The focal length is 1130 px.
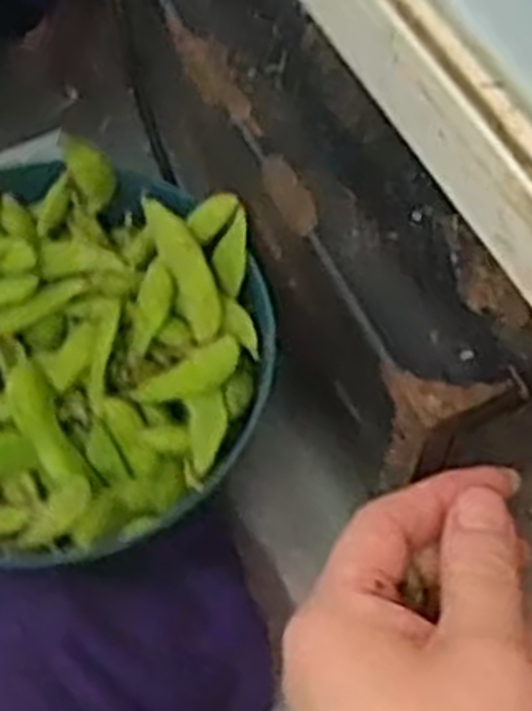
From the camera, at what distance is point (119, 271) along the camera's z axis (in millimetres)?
412

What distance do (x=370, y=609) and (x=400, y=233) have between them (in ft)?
0.398

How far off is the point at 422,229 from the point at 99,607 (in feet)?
0.506

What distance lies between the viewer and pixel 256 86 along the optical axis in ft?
1.269

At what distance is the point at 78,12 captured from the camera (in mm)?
534

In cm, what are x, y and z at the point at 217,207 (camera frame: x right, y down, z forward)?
(-1.8, -5.3, 40.3)

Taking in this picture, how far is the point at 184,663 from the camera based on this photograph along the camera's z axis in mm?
363

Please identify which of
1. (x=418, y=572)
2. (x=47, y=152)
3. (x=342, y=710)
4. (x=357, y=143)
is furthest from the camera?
(x=47, y=152)

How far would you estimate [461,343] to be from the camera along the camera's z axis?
0.345m

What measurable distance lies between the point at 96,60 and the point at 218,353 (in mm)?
211

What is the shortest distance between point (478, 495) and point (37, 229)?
197mm

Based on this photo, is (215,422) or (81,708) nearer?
(81,708)

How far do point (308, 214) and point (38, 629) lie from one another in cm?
15.3

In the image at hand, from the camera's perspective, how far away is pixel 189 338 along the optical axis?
1.315 ft

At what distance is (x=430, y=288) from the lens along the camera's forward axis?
0.353 meters

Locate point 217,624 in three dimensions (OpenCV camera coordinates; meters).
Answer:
(-0.016, 0.084, 0.371)

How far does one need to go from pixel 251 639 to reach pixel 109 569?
0.055 m

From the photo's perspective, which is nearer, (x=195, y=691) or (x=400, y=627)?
(x=400, y=627)

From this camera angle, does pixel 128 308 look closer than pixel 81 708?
No

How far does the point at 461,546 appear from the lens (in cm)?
31.6

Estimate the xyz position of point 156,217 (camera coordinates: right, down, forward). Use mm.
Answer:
(-40, -50, 401)

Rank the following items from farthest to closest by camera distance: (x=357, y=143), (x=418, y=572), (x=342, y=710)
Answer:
(x=357, y=143) > (x=418, y=572) > (x=342, y=710)

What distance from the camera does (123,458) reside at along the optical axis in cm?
39.6
